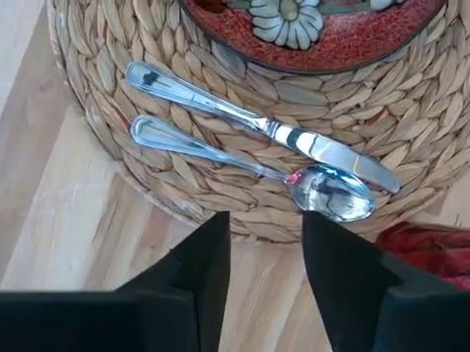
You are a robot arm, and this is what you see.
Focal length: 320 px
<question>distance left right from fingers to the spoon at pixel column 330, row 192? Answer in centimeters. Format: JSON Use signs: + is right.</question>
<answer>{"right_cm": 5.1}</answer>
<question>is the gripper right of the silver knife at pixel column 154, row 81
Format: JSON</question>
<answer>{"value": true}</answer>
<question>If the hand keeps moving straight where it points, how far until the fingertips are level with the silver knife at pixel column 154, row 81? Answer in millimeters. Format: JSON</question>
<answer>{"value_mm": 141}</answer>
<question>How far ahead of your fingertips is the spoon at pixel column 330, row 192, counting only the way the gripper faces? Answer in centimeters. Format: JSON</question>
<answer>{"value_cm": 9.8}</answer>
